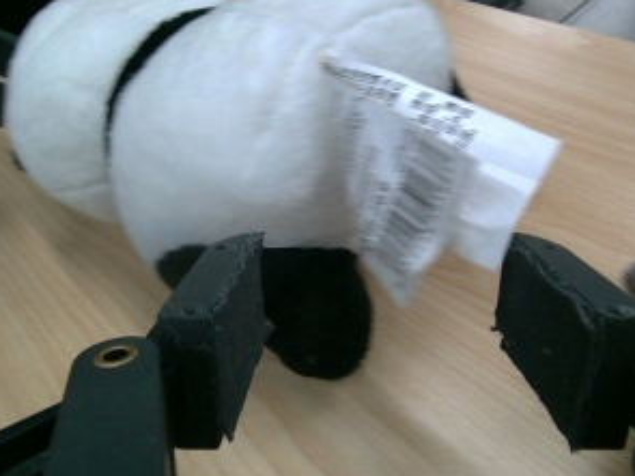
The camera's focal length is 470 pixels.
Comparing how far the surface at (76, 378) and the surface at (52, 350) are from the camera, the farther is the surface at (52, 350).
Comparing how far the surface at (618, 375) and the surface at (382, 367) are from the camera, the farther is the surface at (382, 367).
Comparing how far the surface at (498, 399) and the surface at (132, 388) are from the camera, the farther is the surface at (498, 399).
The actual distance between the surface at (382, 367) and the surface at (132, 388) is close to 152 mm.
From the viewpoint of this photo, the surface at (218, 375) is 72 mm away.
